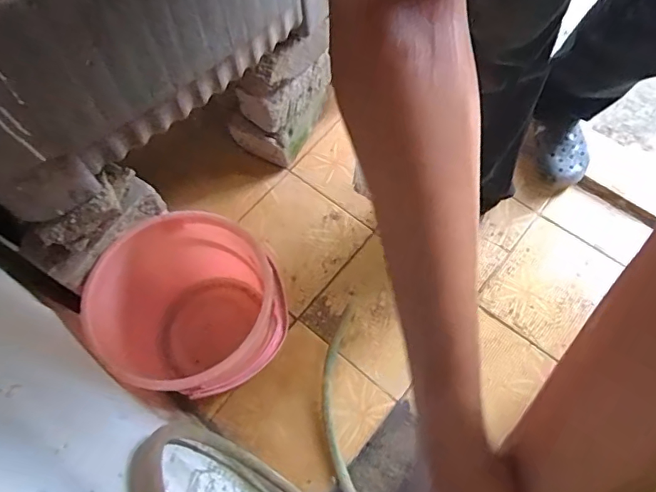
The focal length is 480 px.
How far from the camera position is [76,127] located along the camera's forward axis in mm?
586

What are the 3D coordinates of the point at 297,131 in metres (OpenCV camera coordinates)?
(-0.066, -0.249, 1.043)

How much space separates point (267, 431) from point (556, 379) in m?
0.684

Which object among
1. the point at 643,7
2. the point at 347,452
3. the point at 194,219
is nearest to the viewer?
the point at 643,7

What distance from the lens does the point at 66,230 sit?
27.44 inches

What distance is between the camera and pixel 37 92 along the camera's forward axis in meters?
0.527

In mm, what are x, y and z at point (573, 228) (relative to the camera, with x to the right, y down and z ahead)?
(519, -38, 993)

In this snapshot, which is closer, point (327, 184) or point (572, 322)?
point (572, 322)

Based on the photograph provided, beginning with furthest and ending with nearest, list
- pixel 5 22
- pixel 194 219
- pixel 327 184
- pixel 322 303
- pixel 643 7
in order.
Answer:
pixel 327 184
pixel 322 303
pixel 194 219
pixel 643 7
pixel 5 22

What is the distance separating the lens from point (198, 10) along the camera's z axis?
0.595 meters

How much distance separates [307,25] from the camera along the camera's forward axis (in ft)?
2.765

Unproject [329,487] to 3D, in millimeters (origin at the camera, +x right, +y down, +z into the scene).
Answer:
(3, 406, 802)

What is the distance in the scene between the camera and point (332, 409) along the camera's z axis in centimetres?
86.8

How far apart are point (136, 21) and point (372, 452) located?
2.457 ft

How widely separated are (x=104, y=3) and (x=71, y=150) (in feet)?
0.604

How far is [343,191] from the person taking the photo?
1050 mm

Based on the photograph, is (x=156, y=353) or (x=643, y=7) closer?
(x=643, y=7)

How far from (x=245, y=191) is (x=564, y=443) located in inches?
35.13

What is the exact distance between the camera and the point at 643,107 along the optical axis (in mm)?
1209

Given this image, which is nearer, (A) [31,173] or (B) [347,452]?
(A) [31,173]

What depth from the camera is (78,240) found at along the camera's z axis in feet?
2.317

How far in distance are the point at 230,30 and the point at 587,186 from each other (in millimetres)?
786

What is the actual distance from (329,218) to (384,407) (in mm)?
403
